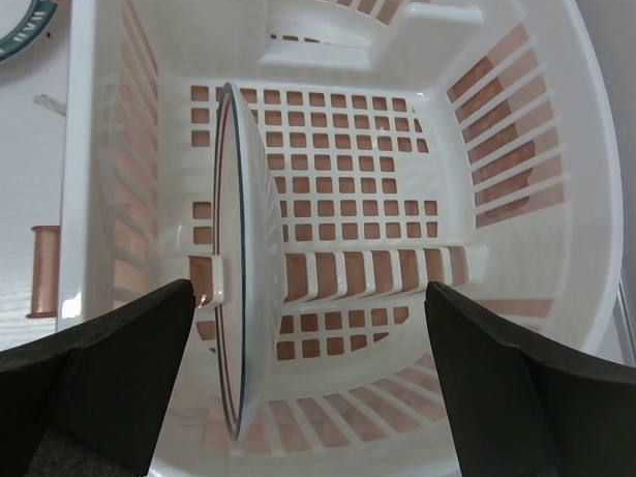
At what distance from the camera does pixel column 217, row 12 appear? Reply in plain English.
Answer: It's roughly 304 millimetres from the lens.
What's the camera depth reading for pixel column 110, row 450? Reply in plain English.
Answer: Around 93 millimetres.
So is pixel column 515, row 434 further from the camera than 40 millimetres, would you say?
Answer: yes
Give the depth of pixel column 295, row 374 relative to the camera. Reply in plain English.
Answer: Depth: 339 millimetres.
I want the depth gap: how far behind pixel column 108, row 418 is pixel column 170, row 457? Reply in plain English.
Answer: Pixel column 170, row 457 sits 84 millimetres further back.
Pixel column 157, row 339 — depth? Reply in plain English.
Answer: I'd estimate 119 millimetres.
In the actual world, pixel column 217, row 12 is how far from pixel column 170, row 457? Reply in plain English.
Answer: Close to 295 millimetres.
